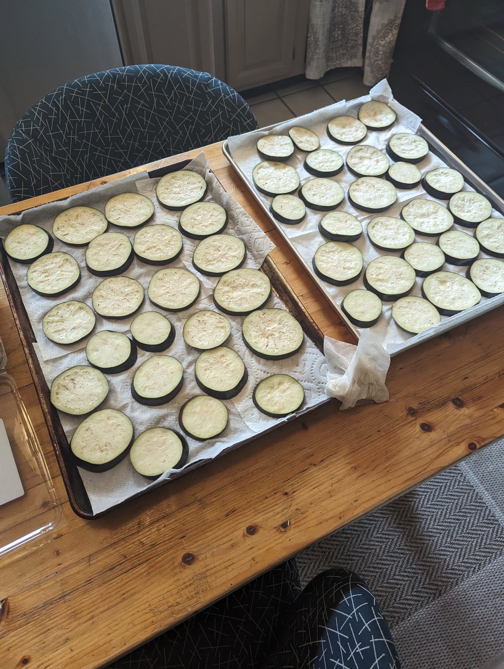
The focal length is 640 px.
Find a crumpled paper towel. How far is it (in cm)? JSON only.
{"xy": [357, 370], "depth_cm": 75.8}
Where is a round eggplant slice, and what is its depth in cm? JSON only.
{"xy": [102, 440], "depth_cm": 76.4}
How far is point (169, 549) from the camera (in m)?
0.70
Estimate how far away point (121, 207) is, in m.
0.95
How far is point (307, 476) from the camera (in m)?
0.74
